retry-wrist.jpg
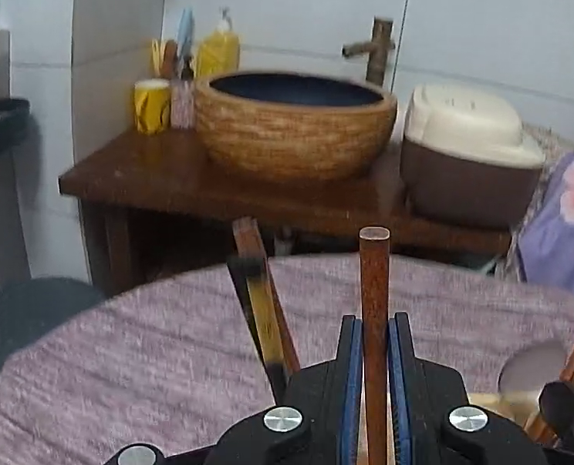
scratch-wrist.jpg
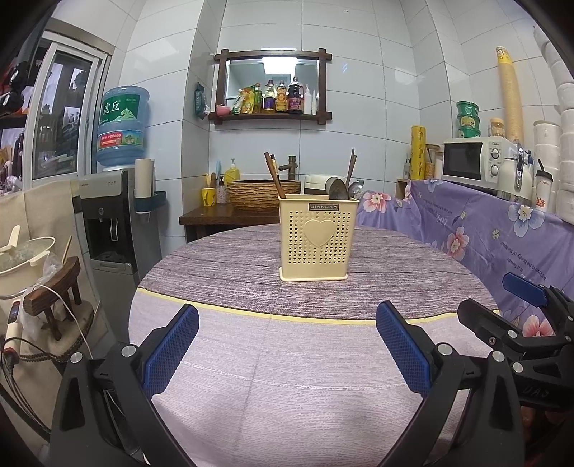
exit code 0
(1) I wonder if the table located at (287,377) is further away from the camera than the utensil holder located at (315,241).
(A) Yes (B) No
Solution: B
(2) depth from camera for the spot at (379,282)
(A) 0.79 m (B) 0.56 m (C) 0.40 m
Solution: C
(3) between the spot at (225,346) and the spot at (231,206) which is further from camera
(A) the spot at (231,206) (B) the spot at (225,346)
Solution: A
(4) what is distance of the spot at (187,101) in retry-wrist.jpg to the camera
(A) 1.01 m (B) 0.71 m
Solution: A
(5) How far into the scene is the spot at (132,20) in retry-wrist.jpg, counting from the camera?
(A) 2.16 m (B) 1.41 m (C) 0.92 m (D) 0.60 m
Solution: C
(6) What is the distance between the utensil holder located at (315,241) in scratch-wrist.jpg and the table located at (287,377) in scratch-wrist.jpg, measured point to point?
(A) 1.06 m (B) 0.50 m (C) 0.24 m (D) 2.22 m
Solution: C
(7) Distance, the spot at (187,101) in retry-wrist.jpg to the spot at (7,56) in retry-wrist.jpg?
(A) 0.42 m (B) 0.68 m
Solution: A
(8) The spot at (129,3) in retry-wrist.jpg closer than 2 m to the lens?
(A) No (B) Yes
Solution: B
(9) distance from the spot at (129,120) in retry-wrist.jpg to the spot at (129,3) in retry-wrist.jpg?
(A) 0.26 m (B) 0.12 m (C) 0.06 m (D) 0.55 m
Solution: A
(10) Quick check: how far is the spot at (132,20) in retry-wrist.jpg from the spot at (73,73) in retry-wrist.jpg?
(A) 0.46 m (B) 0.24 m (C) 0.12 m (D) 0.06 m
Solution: B
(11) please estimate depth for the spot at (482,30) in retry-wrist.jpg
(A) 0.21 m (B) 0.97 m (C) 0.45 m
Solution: B
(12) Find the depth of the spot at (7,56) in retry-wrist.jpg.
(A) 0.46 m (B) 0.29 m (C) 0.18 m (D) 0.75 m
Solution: D
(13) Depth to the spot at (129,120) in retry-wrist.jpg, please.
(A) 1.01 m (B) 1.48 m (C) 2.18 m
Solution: A
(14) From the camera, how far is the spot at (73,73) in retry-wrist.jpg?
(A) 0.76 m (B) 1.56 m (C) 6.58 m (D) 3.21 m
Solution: A
